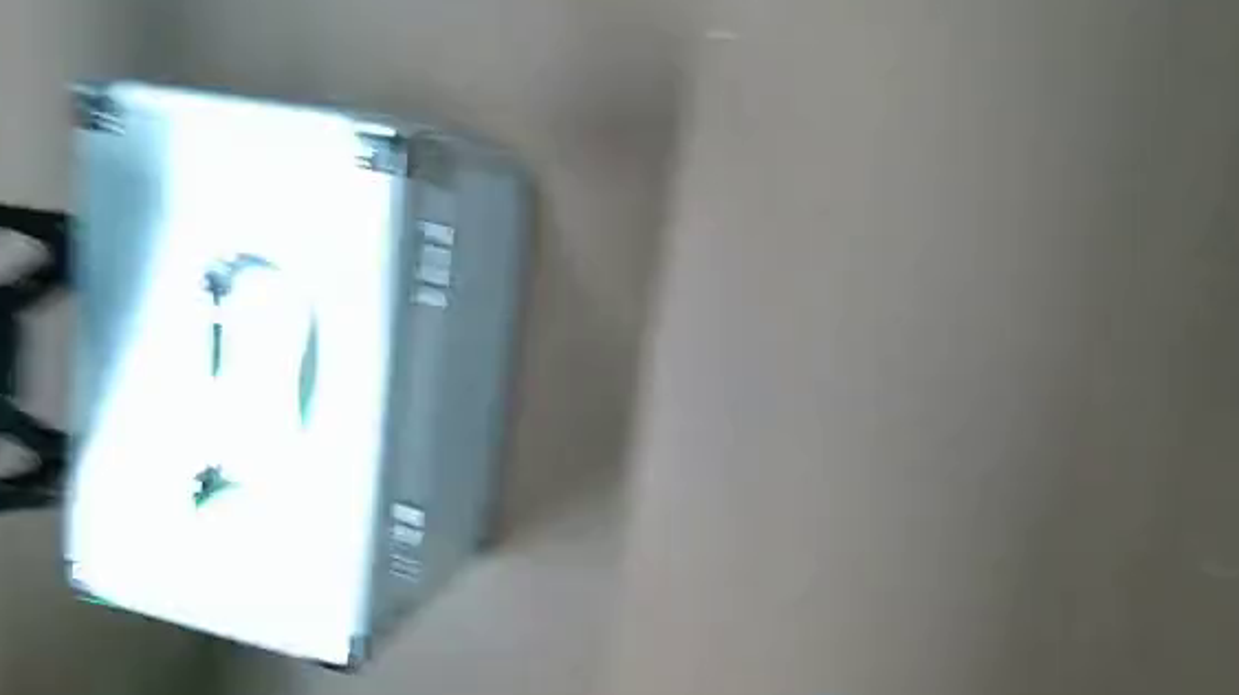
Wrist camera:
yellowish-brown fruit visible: 0
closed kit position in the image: (276,366)
